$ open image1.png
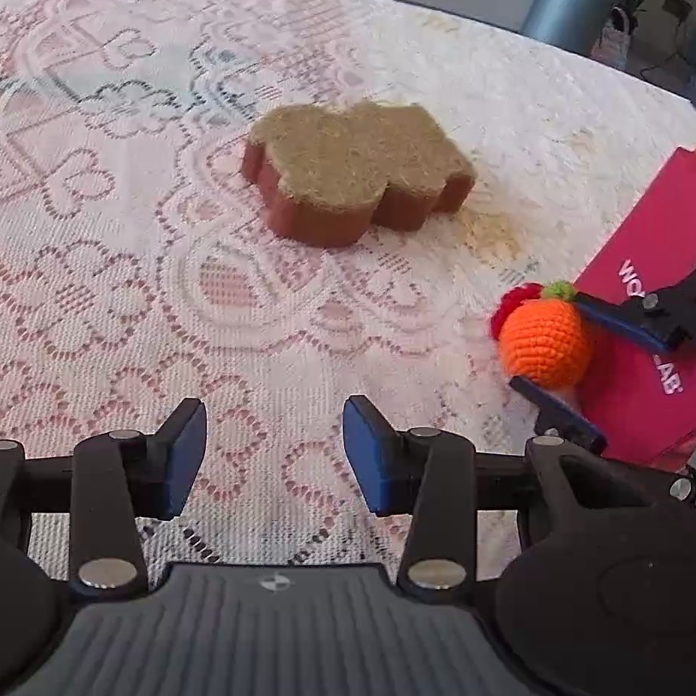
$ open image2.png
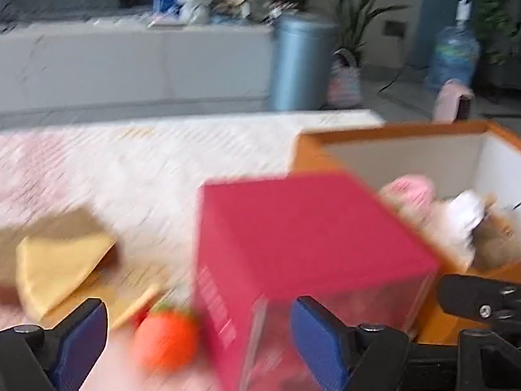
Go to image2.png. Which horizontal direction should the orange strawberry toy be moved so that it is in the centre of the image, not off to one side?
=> Right
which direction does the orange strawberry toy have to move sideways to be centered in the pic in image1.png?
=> Left
